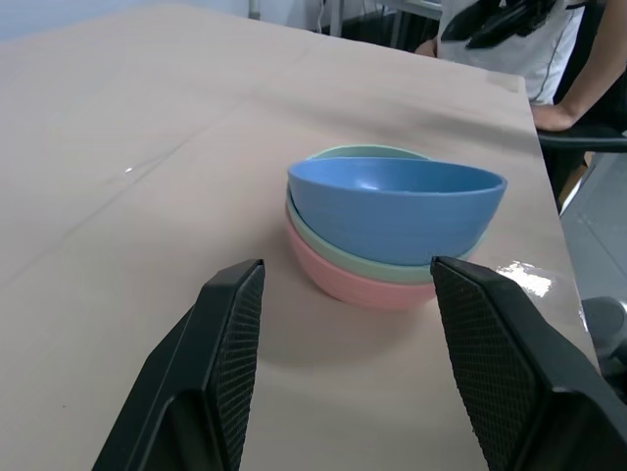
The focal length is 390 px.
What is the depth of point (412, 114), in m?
0.524
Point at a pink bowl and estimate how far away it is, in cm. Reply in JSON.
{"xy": [356, 289], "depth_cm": 22.8}
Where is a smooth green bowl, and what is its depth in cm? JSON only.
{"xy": [395, 274], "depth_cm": 21.2}
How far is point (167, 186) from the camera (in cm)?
34.6
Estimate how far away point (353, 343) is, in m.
0.242
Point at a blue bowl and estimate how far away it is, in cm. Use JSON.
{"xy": [338, 195], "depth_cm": 19.6}
